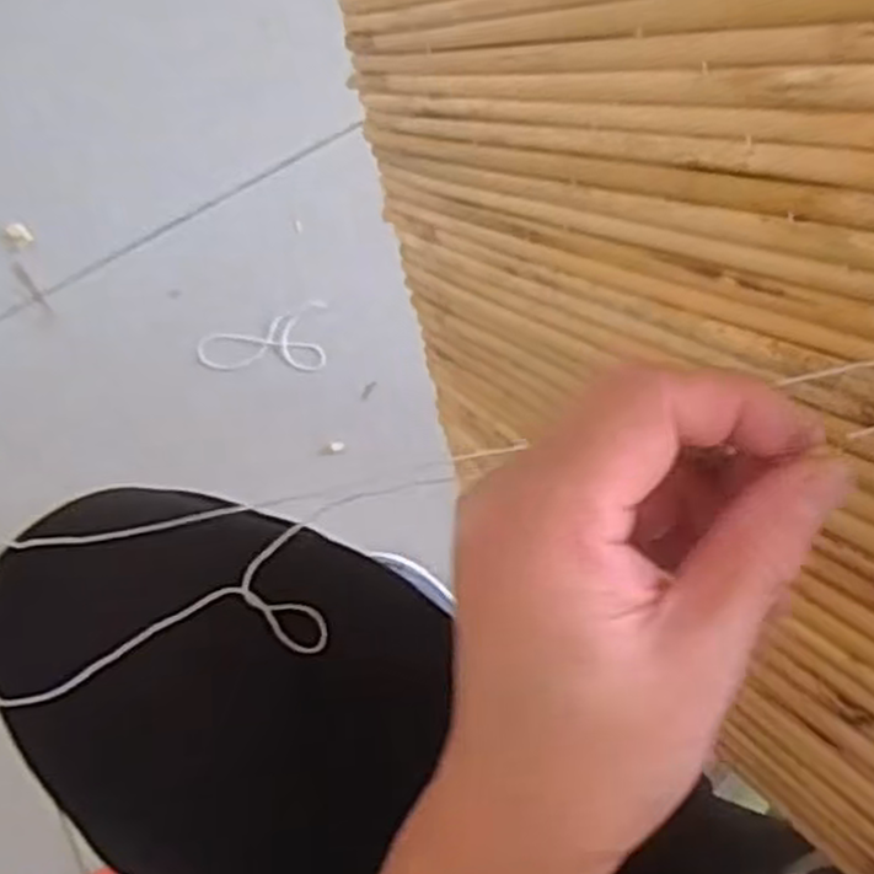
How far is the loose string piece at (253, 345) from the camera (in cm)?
78.6
